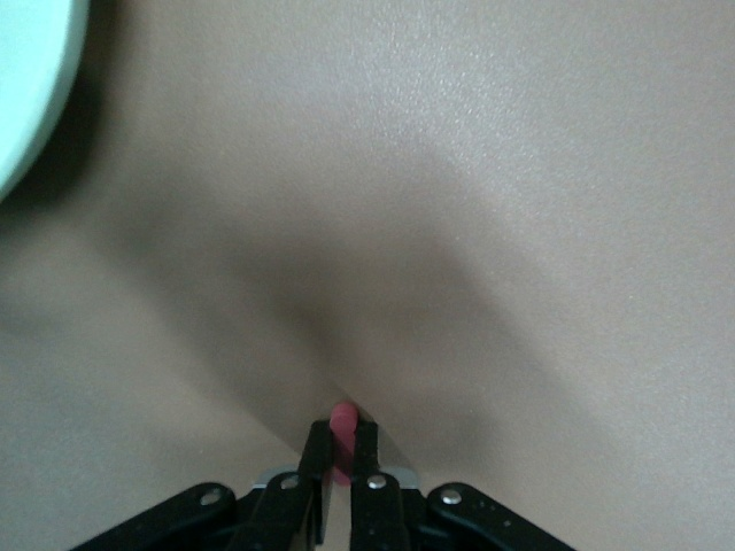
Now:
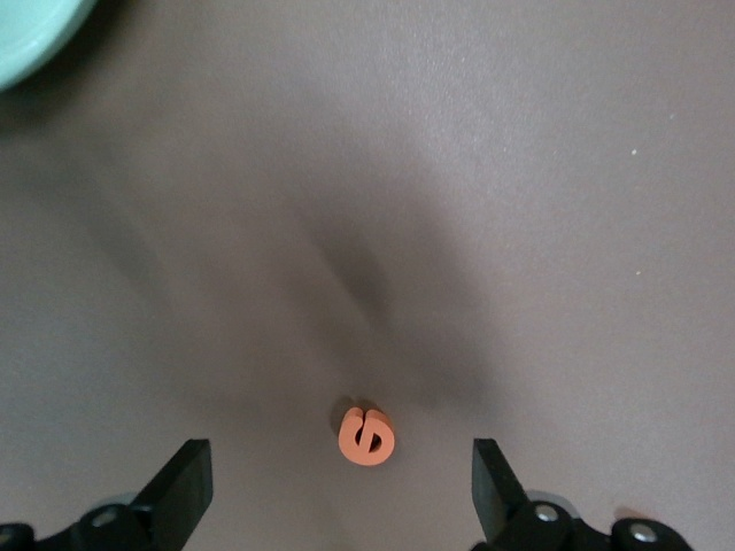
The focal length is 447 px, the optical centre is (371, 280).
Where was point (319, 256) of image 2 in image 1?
[393, 349]
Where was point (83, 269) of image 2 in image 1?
[106, 409]
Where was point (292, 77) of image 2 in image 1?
[326, 138]
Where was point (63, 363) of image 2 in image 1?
[101, 519]
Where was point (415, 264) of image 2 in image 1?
[515, 339]
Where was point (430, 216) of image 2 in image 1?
[526, 278]
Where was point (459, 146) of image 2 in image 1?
[553, 186]
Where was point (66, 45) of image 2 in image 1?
[41, 150]
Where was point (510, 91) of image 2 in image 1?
[610, 106]
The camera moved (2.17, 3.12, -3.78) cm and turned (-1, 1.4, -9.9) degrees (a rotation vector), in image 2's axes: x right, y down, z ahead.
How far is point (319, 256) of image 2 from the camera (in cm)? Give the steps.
In image 1: (393, 349)
Lens distortion: small
Without the rotation = (393, 349) rotated by (1, -1.4, 9.9) degrees = (371, 343)
Shift in y = 343 - 256 = 87 px
Pixels from centre = 343 - 280 = 63 px
Depth = (focal length × move down - pixels from centre × move ahead) / shift = (447 × 3.12 - 63 × (-3.78)) / 87 = (1394.64 - (-238.14)) / 87 = 1632.78 / 87 = 18.8 cm
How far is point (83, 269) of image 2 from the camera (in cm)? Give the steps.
In image 1: (106, 409)
Lens distortion: small
Without the rotation = (106, 409) rotated by (1, -1.4, 9.9) degrees = (74, 354)
Shift in y = 354 - 269 = 85 px
Pixels from centre = 354 - 280 = 74 px
Depth = (focal length × move down - pixels from centre × move ahead) / shift = (447 × 3.12 - 74 × (-3.78)) / 85 = (1394.64 - (-279.72)) / 85 = 1674.36 / 85 = 19.7 cm
